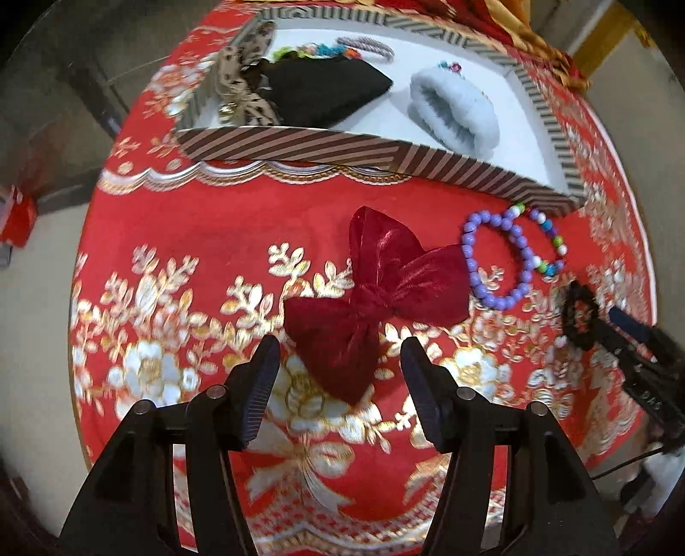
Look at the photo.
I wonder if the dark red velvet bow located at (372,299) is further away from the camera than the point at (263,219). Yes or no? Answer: No.
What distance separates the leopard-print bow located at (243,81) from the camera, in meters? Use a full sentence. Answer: The leopard-print bow located at (243,81) lies at roughly 0.150 m from the camera.
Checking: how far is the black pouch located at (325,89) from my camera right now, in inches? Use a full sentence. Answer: The black pouch located at (325,89) lies at roughly 5.4 in from the camera.
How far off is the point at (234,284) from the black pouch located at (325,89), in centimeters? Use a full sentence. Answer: Taking depth into account, the black pouch located at (325,89) and the point at (234,284) are 13.6 cm apart.
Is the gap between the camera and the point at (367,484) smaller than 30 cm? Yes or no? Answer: Yes.
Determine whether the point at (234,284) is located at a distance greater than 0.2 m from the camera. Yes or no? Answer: No.
